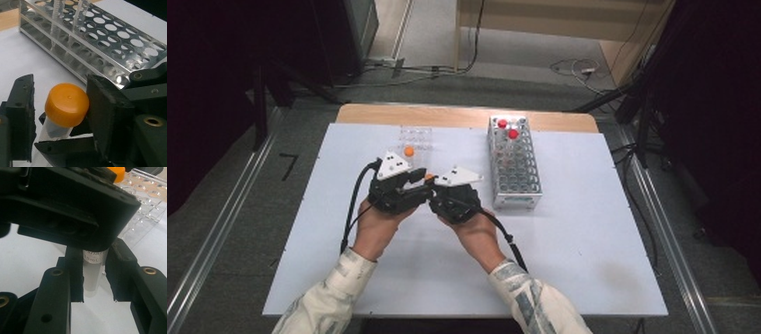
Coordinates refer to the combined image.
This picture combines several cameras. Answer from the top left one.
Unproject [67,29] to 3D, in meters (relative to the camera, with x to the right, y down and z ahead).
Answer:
(-0.024, -0.080, 0.292)

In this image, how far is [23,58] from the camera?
33.2 centimetres

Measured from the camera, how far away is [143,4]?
111.7 cm

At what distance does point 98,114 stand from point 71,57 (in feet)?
0.80

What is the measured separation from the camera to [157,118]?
0.249ft

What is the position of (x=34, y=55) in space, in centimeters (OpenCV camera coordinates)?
(-8.8, -5.1, 34.4)

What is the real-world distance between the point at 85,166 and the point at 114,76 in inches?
7.14

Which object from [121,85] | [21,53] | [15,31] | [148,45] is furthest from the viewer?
[15,31]

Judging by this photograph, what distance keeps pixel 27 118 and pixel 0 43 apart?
1.029 ft

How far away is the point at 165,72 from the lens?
0.411ft

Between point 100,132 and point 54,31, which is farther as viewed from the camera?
point 54,31

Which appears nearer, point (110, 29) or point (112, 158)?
point (112, 158)

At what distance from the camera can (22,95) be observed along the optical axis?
0.08 meters

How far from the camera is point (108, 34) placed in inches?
11.81

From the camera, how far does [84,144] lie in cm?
10.4

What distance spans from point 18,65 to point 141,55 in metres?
0.19

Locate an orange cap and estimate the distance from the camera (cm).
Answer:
[66, 103], 8.9 cm

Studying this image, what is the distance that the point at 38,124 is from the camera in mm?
251
